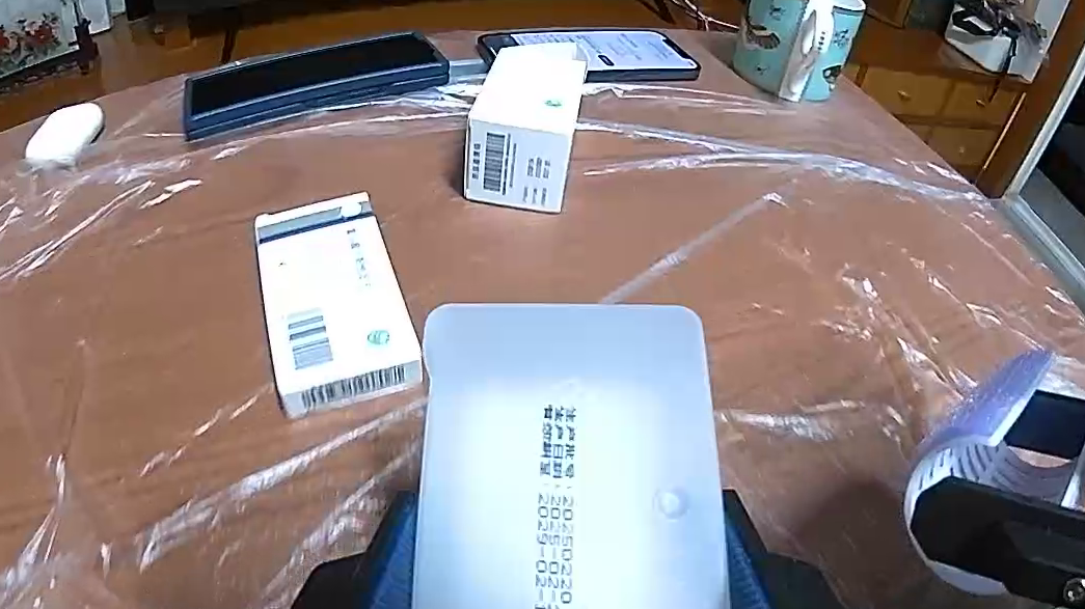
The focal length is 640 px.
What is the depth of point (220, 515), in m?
0.176
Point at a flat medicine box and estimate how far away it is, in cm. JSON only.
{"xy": [335, 301], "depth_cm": 21.6}
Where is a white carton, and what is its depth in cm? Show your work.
Location: (523, 136)
Edge pixels: (469, 113), (576, 132)
Apparent size = sqrt((576 - 469)**2 + (132 - 113)**2) = 109 px
Physical size ~ 4.6 cm
Distance = focal length * physical size / apparent size = 640 * 4.6 / 109 = 27.0 cm
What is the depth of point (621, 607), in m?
0.095
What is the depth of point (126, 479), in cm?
17.6
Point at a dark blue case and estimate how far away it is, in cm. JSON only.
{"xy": [316, 85], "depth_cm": 30.8}
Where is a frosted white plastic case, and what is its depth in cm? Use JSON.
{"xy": [569, 467], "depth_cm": 10.5}
